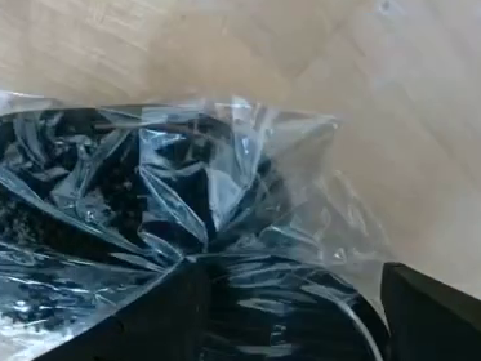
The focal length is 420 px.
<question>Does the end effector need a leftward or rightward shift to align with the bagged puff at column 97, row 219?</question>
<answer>left</answer>
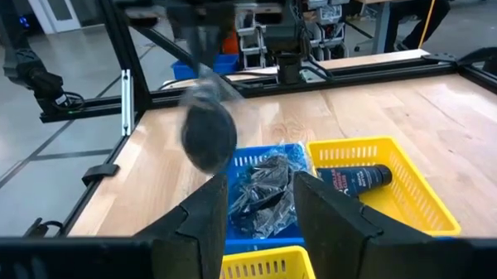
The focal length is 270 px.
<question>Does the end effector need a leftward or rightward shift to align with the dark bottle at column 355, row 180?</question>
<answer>right</answer>
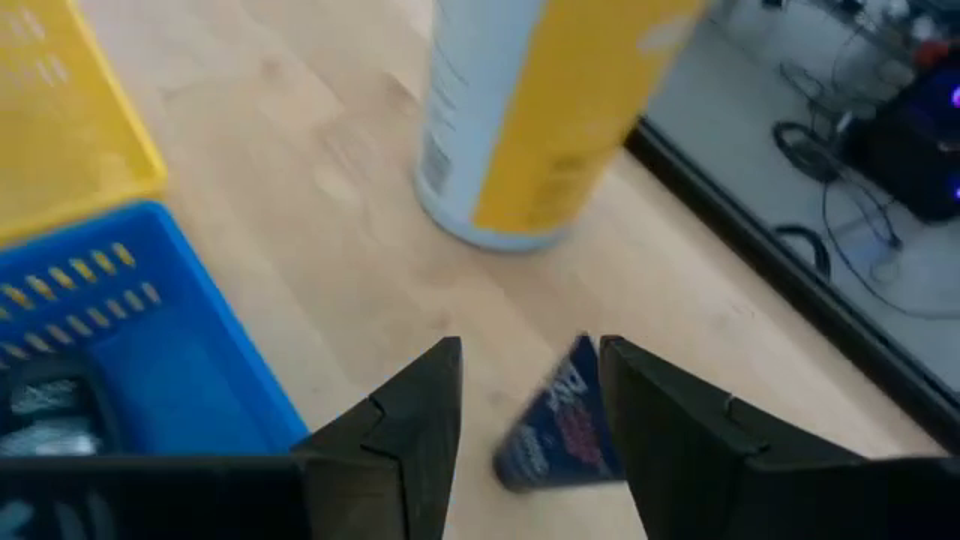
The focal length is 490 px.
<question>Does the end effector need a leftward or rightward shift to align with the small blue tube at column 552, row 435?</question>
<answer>right</answer>
